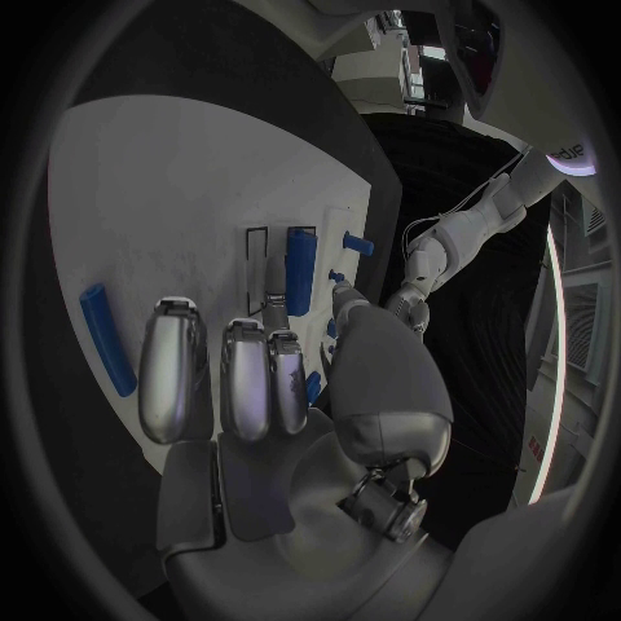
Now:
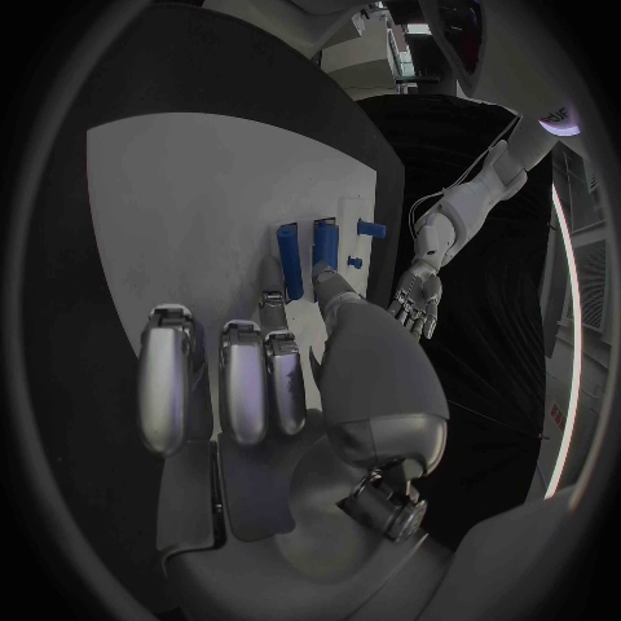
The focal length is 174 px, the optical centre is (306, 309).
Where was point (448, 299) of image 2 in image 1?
[434, 326]
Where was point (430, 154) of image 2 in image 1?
[429, 179]
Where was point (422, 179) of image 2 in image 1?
[419, 202]
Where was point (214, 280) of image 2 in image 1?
[165, 281]
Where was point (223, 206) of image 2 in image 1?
[181, 200]
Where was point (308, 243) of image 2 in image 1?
[280, 252]
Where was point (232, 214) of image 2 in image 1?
[191, 210]
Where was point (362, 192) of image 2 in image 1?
[353, 204]
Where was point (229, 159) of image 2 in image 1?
[195, 148]
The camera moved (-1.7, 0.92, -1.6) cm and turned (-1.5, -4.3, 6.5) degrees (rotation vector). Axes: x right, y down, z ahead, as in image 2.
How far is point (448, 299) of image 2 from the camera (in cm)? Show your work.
In image 1: (434, 326)
Lens distortion: too large to triangulate
Depth by eye ≈ 74.9 cm
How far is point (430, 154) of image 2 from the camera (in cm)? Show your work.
In image 1: (429, 179)
Lens distortion: too large to triangulate
Depth by eye ≈ 85.9 cm
